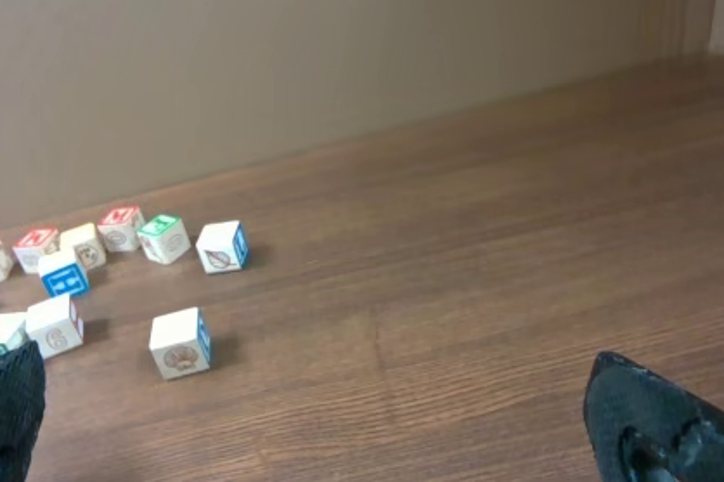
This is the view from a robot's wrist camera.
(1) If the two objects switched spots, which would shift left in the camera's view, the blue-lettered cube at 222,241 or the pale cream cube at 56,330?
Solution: the blue-lettered cube
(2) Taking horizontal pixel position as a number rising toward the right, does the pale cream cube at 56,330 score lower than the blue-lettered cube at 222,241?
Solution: yes
